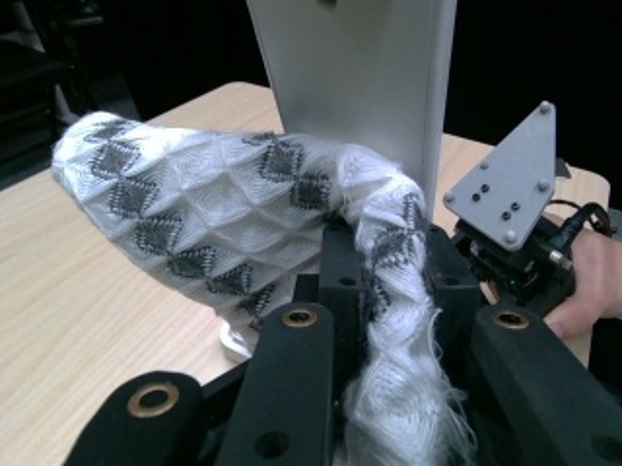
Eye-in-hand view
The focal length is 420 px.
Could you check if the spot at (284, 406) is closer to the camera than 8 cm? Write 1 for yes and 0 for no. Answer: 1
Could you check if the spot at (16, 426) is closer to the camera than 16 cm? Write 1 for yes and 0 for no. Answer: 0
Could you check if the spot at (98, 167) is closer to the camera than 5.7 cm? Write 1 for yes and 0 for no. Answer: 0
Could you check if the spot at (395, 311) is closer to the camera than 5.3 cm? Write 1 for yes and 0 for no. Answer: 0
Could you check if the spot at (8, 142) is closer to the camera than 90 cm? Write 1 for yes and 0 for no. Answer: 0
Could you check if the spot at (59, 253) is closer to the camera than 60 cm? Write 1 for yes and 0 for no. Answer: 1
